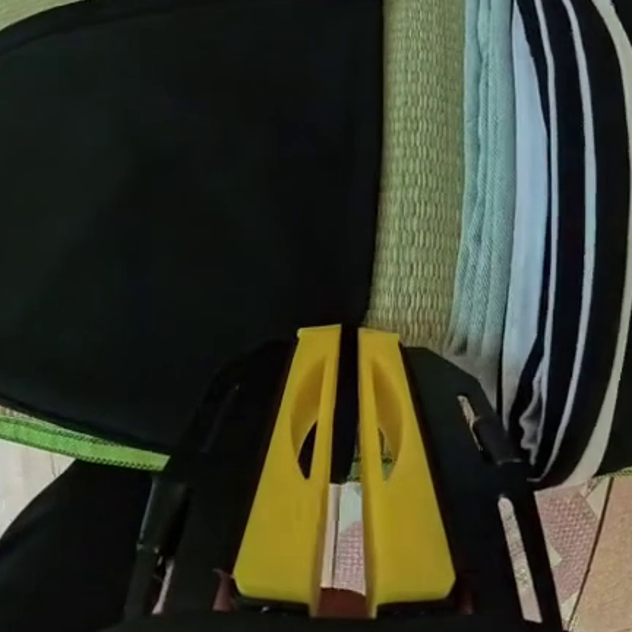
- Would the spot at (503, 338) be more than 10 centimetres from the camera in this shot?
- Yes.
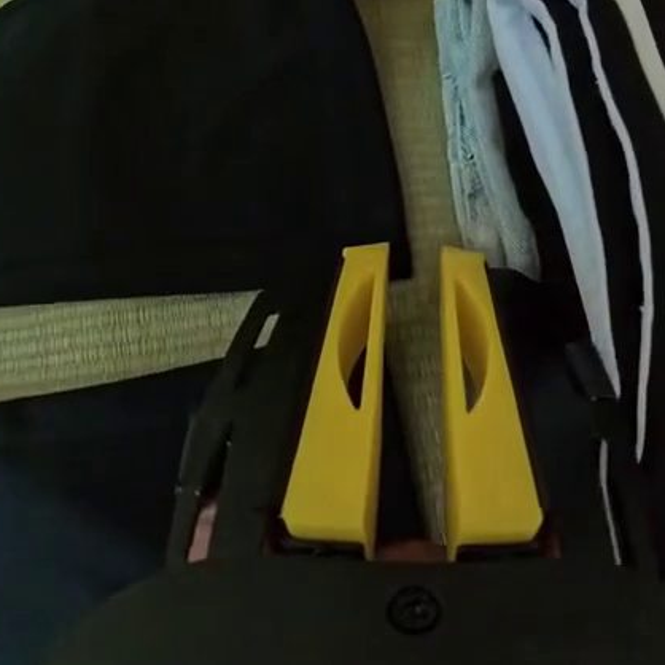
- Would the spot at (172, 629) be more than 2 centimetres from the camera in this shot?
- Yes.
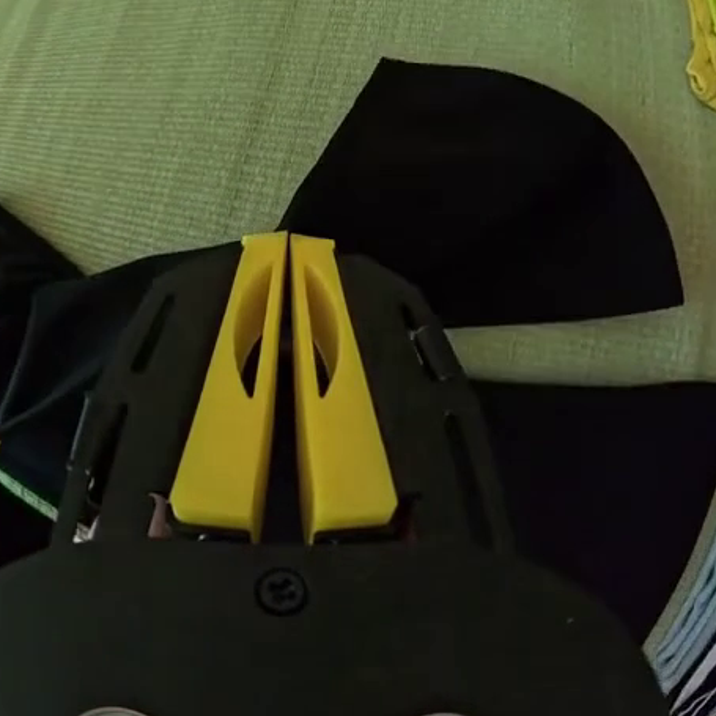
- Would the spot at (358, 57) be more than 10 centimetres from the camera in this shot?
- Yes.
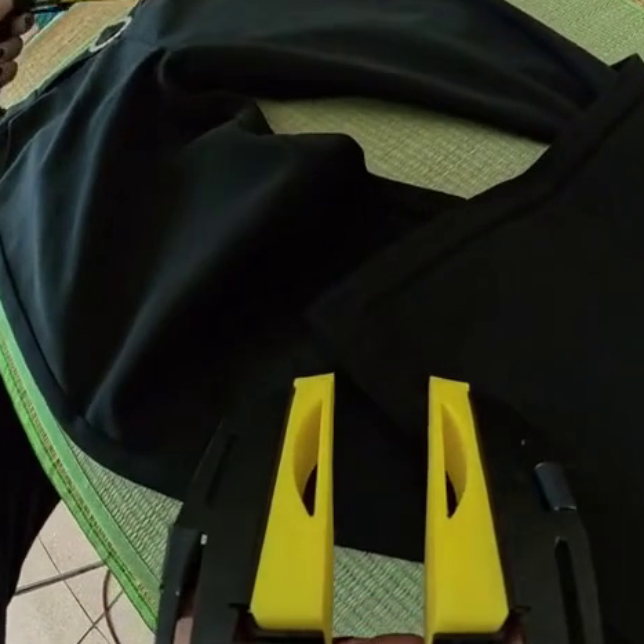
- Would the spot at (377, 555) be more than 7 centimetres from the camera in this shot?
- Yes.
